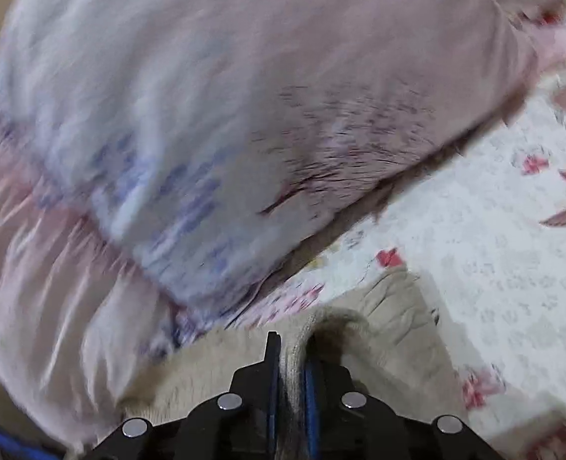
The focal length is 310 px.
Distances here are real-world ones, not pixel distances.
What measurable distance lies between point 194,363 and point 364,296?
0.190m

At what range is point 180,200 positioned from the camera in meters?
0.211

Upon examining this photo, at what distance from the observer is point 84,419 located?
317 millimetres

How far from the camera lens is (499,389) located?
0.099m

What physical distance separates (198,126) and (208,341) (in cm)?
18.4

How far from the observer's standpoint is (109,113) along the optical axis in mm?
179

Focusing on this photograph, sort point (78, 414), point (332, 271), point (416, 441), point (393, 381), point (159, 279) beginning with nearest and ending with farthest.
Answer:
point (416, 441), point (393, 381), point (332, 271), point (159, 279), point (78, 414)

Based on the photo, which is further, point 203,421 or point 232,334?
point 232,334

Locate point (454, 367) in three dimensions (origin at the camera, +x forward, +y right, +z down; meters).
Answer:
(0.123, 0.084, 0.065)

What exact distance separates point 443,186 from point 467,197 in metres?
0.022

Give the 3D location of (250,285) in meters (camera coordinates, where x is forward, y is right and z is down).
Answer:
(0.262, -0.028, 0.047)

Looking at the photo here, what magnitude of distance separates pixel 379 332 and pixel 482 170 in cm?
13.0

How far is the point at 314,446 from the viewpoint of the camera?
0.201 ft

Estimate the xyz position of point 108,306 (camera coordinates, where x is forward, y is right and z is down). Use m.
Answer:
(0.272, -0.178, 0.073)

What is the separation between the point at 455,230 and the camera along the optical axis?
0.543 feet

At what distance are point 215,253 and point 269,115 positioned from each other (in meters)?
0.115

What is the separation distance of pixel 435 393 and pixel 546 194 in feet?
0.417

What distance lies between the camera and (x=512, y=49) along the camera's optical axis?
0.520ft

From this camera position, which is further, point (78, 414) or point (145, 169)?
point (78, 414)

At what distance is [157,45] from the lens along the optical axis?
6.03 inches

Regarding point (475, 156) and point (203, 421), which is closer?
point (203, 421)

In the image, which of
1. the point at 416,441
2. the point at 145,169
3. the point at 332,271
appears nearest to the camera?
the point at 416,441

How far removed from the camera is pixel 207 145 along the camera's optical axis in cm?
18.7
